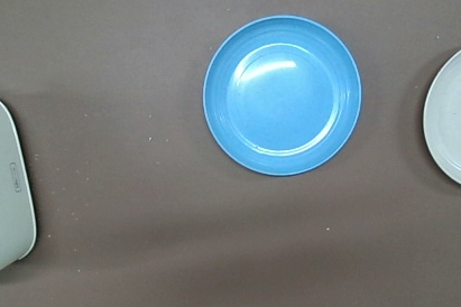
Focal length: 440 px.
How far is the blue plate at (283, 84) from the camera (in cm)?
55.3
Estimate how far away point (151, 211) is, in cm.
59.8
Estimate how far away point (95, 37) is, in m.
0.565
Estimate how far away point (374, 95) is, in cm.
56.7
